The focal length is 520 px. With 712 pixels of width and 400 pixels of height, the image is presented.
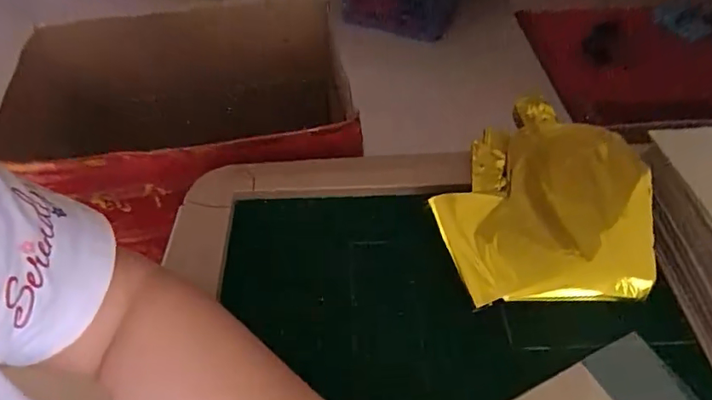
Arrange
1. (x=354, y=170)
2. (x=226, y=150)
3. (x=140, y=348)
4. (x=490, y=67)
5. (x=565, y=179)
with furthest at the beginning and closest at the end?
(x=490, y=67)
(x=226, y=150)
(x=354, y=170)
(x=565, y=179)
(x=140, y=348)

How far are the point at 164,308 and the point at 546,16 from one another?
43.5cm

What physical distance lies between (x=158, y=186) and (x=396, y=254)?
27.9 cm

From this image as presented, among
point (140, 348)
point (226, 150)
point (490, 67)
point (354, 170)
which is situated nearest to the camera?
point (140, 348)

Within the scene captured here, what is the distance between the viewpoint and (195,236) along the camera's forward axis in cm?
51.1

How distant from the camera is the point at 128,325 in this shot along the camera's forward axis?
31.7 centimetres

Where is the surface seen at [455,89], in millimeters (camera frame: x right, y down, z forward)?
(125, -139, 656)

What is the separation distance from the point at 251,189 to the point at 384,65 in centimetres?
20.2

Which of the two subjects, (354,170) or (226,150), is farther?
(226,150)

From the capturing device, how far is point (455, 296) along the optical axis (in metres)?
0.510

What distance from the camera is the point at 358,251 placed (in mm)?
487

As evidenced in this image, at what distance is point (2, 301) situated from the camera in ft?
0.788

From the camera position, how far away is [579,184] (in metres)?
0.446

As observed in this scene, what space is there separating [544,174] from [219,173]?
29.9cm

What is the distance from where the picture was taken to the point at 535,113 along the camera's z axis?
514 mm

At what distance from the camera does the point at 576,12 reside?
517mm

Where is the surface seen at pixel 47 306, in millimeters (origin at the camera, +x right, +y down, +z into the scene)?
(-157, 54, 265)

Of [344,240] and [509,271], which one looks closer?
[509,271]

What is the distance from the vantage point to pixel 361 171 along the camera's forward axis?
19.57 inches

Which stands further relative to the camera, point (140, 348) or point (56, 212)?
point (140, 348)

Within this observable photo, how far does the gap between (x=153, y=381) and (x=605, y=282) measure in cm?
32.7

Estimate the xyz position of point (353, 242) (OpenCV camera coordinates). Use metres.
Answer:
(-0.002, 0.040, 0.484)

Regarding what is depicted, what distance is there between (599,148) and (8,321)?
443 millimetres
